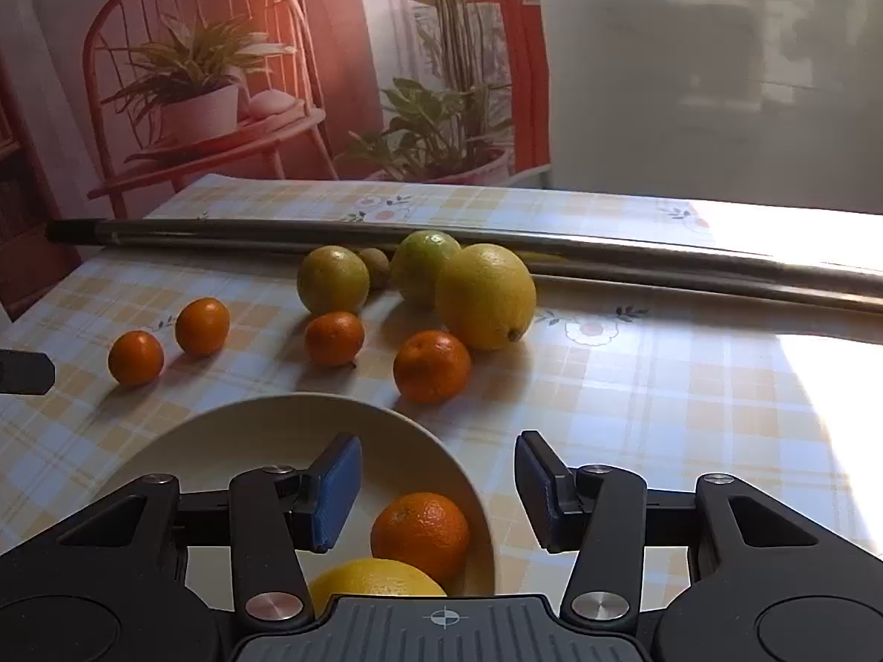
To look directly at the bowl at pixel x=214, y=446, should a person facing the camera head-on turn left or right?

right

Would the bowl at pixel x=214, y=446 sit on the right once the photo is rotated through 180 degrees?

yes

